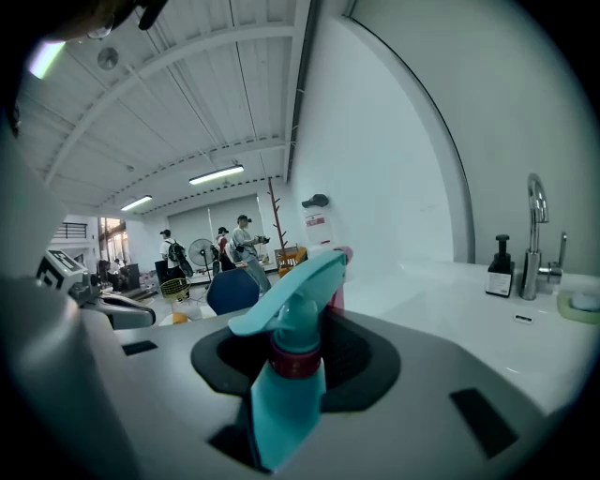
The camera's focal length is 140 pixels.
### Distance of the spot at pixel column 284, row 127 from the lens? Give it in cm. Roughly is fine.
227 cm

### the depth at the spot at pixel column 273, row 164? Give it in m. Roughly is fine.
3.63 m

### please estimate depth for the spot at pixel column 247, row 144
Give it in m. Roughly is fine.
2.44 m

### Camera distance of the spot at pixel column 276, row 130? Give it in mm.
2314 mm

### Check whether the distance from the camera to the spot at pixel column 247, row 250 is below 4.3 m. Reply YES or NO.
YES

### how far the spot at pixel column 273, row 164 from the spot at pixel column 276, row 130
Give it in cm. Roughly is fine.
134 cm

